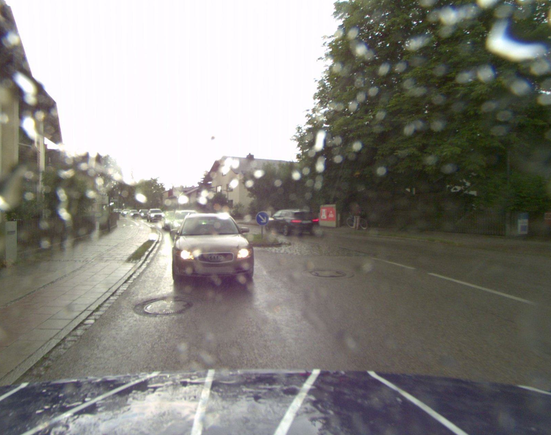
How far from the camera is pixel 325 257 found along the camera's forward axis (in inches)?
412

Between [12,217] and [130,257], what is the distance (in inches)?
247

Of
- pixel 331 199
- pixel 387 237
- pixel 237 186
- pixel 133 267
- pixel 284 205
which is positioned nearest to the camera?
pixel 133 267

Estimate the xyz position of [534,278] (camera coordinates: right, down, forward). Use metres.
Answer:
(5.35, 1.30, 8.00)

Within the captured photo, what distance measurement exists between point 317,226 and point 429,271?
26.1 feet

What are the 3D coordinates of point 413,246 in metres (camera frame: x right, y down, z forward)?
(5.08, 1.11, 13.42)

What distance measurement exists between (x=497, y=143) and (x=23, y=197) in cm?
1939

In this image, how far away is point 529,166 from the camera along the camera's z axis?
1814 centimetres

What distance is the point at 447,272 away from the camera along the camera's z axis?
27.8 feet

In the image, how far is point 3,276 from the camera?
20.5ft

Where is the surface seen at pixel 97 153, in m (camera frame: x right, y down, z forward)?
(-26.22, -9.41, 41.35)

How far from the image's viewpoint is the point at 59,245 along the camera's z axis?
31.7ft

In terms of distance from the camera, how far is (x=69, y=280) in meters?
6.46

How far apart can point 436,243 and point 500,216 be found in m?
3.40

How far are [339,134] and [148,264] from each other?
11757 millimetres

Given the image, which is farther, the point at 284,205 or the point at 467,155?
the point at 284,205

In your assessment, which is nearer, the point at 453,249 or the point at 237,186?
the point at 453,249

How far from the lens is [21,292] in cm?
526

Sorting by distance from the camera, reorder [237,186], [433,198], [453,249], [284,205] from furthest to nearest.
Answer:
[237,186]
[284,205]
[433,198]
[453,249]

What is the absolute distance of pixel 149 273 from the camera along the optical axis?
25.1 feet

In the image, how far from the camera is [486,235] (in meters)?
15.2

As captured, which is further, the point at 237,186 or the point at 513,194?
the point at 237,186

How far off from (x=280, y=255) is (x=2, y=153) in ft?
44.5
